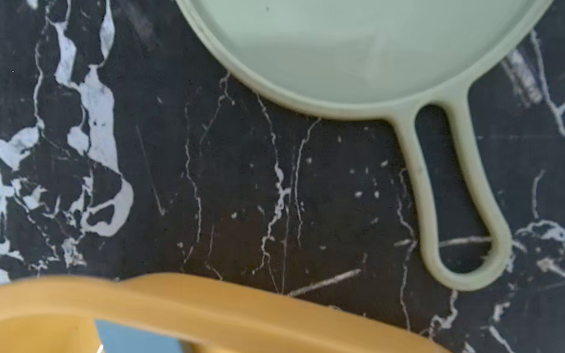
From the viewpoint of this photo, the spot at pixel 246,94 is 0.132 meters away.
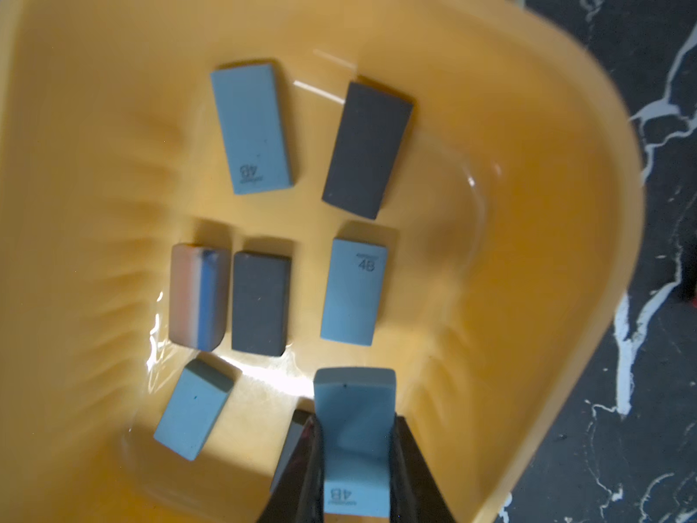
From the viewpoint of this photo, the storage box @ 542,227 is 0.096 meters away.
